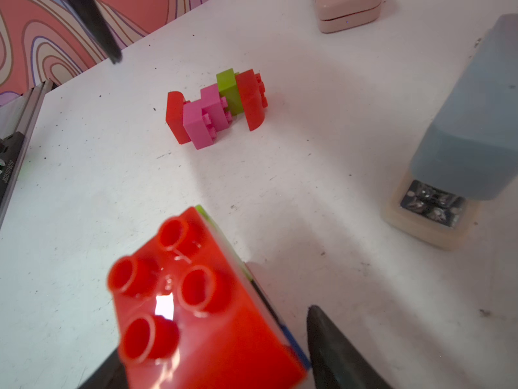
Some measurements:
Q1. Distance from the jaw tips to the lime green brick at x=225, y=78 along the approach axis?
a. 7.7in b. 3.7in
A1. a

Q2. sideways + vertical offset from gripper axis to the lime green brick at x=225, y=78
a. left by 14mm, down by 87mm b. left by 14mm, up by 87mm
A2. b

